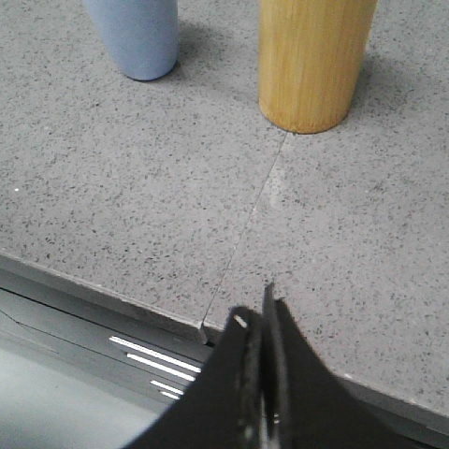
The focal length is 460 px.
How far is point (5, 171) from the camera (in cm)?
36.6
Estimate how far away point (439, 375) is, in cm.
28.1
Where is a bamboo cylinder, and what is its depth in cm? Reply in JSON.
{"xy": [311, 39], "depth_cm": 30.7}
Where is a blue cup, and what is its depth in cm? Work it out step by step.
Position in the image: (137, 28)
Edges: (102, 40), (178, 40)
Apparent size = 178 - 102 = 76 px
Actual size: about 6.2 cm
Depth = focal length * actual size / apparent size = 460 * 6.2 / 76 = 37.5 cm
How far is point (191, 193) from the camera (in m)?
0.355
